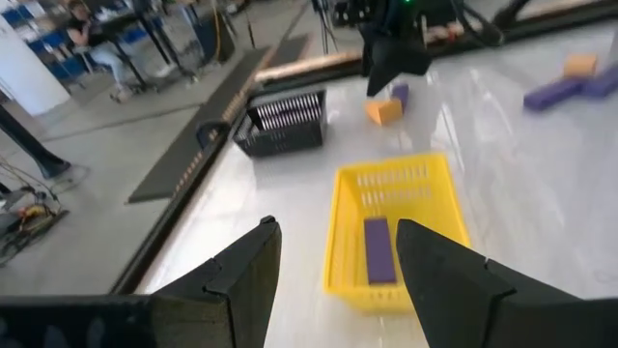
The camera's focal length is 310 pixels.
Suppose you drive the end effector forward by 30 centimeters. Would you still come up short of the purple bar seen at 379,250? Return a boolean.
false
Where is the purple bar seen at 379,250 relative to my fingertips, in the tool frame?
In the end effector's own frame, reaching the purple bar seen at 379,250 takes a move of 5.4 centimeters to the right, 11.6 centimeters down and 16.5 centimeters forward.
